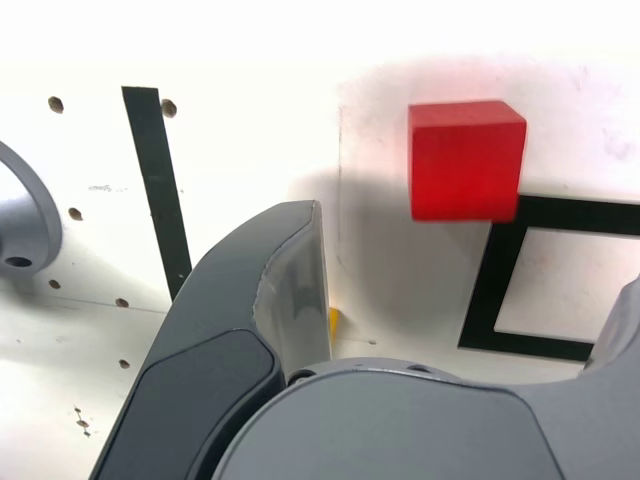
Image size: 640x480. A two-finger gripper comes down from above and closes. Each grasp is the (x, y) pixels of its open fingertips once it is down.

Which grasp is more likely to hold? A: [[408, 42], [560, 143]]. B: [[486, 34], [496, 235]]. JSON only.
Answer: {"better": "B", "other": "slips"}

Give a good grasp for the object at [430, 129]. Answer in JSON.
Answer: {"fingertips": [[382, 154], [530, 147]]}

